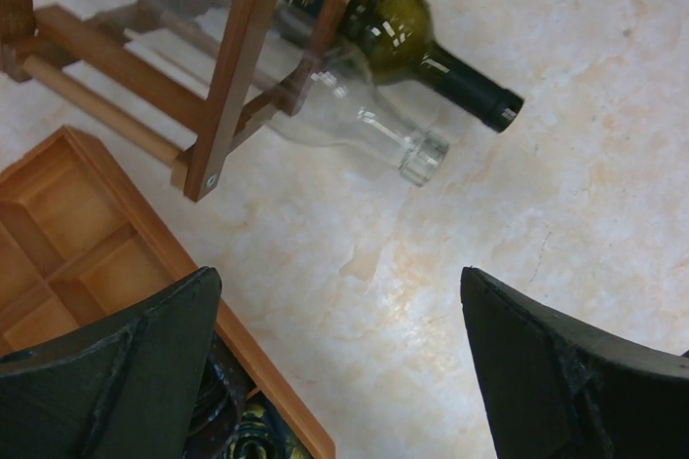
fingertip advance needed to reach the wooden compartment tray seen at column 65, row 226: 16 cm
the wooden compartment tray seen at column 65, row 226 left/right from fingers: left 24 cm
